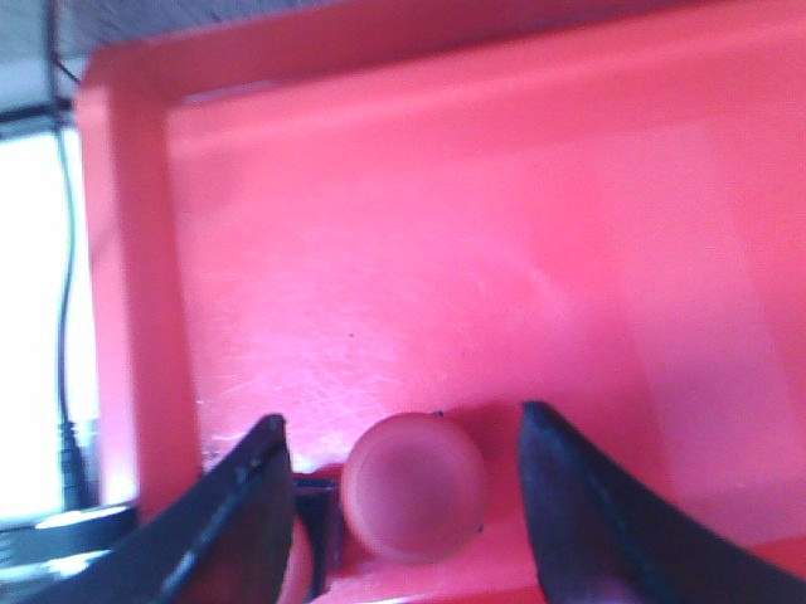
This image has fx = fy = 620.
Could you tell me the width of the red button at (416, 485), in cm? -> Approximately 3.8 cm
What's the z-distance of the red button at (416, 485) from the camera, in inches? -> Approximately 6.3 in
